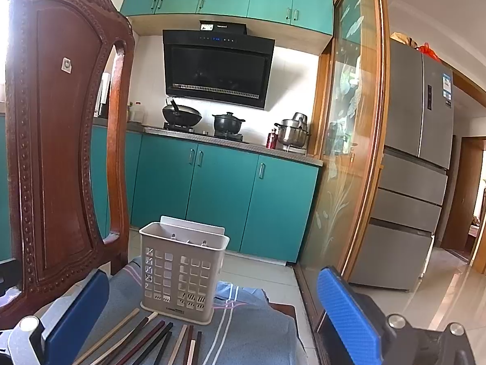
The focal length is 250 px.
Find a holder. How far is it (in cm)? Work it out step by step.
Position in the image: (183, 270)
Edge pixels: (141, 261), (218, 278)
Apparent size = √((218 − 141)² + (278 − 261)²) = 79 px
Actual size ≈ 13.3 cm
Distance from the camera = focal length × actual size ÷ apparent size = 250 × 13.3 ÷ 79 = 42.1 cm
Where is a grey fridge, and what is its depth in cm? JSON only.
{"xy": [414, 162], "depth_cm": 130.8}
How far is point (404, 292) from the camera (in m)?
1.46
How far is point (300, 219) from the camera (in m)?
1.66
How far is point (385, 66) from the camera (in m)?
0.78
